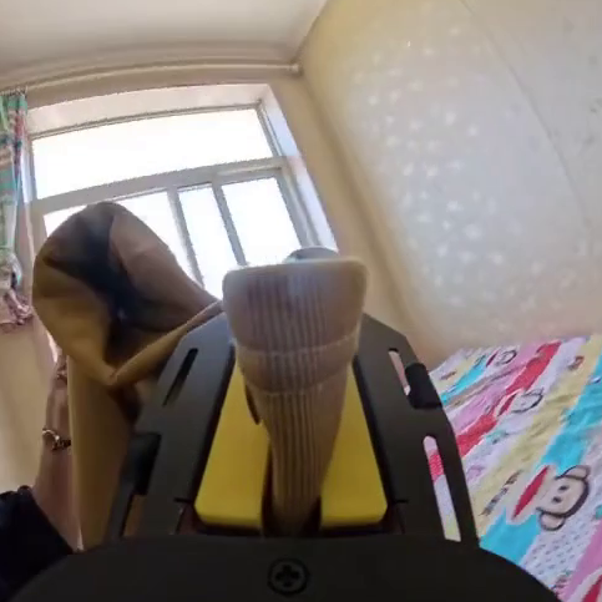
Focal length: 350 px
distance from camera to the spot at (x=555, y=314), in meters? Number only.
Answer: 1.40
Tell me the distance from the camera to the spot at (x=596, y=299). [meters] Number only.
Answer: 1.21
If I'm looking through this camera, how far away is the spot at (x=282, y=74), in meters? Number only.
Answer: 2.38
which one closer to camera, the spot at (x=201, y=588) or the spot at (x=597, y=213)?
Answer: spot at (x=201, y=588)
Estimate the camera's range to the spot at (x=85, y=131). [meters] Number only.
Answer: 1.99
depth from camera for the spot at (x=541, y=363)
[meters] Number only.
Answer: 1.27
